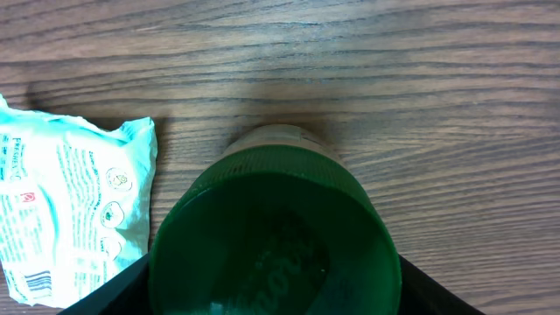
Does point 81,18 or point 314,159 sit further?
point 81,18

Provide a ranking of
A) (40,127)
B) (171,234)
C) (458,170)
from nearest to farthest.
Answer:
(171,234) → (40,127) → (458,170)

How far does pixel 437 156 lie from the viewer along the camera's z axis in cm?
14.6

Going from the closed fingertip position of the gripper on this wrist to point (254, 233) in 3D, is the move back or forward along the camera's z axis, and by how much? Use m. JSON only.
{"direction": "back", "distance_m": 0.022}

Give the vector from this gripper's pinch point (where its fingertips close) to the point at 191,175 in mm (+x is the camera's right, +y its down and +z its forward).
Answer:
(-47, -24, 60)

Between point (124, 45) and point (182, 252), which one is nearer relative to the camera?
point (182, 252)

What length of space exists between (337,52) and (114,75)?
114mm

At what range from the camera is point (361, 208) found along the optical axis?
0.071m

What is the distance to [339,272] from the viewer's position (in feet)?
0.243

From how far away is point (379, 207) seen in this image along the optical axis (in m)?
0.154

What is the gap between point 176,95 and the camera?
0.478 feet

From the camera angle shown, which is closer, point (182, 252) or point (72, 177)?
point (182, 252)

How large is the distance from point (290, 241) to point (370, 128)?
0.092 metres

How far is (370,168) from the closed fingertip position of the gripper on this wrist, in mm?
79

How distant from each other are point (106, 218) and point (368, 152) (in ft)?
0.437

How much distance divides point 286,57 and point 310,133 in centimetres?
3.9

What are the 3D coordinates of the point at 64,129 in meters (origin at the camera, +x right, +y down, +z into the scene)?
(-0.093, -0.011, 0.123)

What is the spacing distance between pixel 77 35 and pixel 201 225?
132 millimetres

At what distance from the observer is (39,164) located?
0.126 meters

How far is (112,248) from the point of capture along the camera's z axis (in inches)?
5.39

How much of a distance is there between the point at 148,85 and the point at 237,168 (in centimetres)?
10.0

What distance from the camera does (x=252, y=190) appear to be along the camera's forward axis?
0.070 meters

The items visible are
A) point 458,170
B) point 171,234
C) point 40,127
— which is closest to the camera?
point 171,234

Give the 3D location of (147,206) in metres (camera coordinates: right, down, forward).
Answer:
(-0.069, 0.027, 0.151)

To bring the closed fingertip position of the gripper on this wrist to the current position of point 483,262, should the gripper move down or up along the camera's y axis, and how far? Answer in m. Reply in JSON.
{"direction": "down", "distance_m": 0.025}

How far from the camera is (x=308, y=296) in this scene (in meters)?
0.075

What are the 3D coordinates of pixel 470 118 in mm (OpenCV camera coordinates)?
(97, -19, 141)
